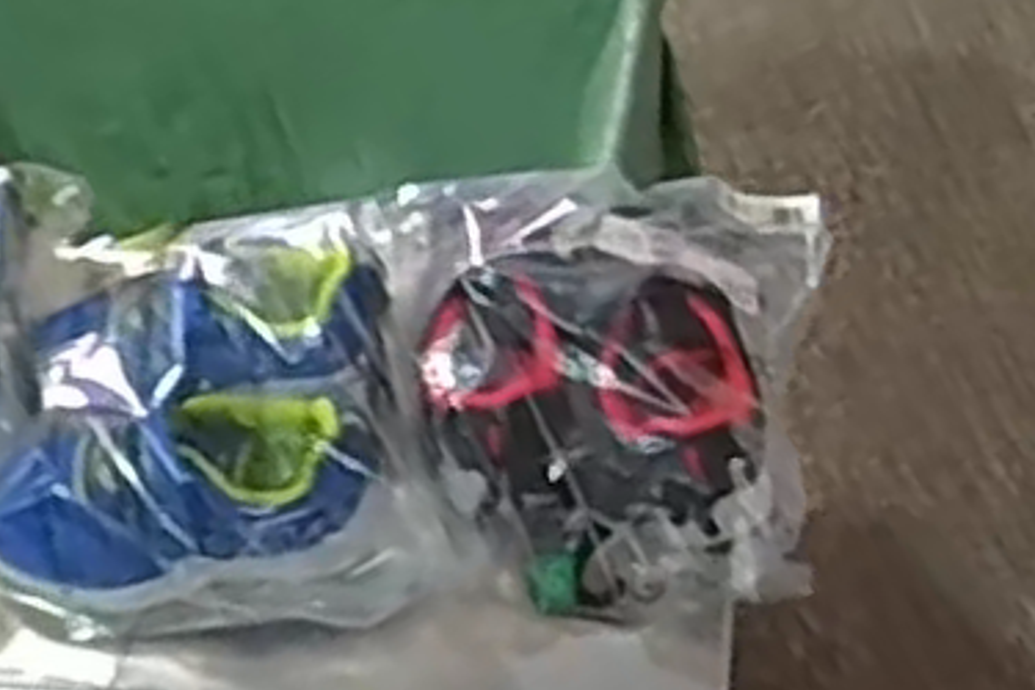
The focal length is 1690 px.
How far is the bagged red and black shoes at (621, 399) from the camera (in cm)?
74.4
